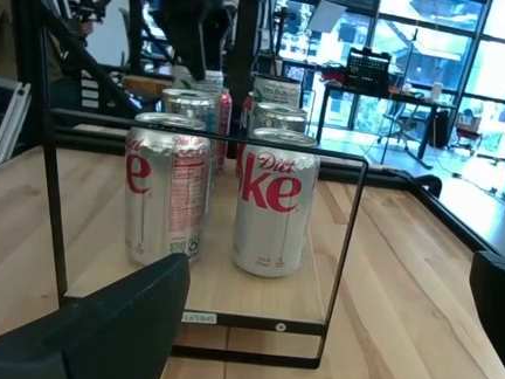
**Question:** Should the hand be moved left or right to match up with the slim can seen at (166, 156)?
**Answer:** Left for the slim can seen at (166, 156).

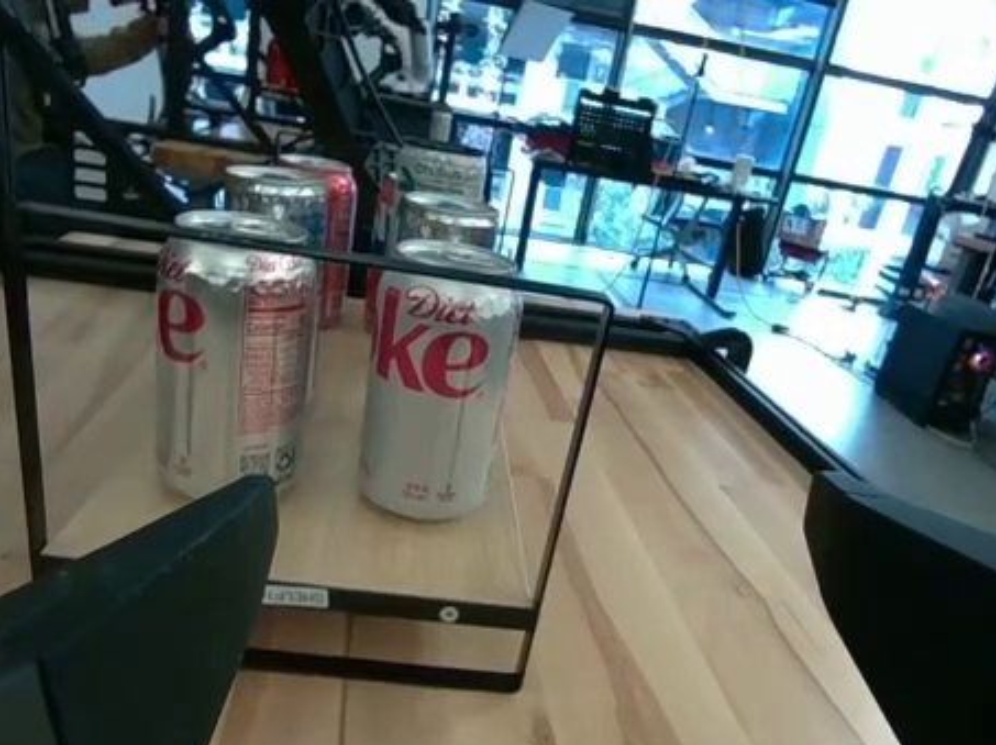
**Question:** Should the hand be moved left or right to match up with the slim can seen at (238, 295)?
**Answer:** Left for the slim can seen at (238, 295).

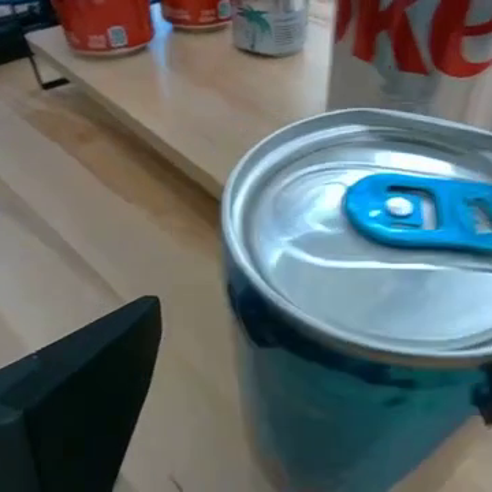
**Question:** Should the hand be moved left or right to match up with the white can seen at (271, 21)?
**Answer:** Left for the white can seen at (271, 21).

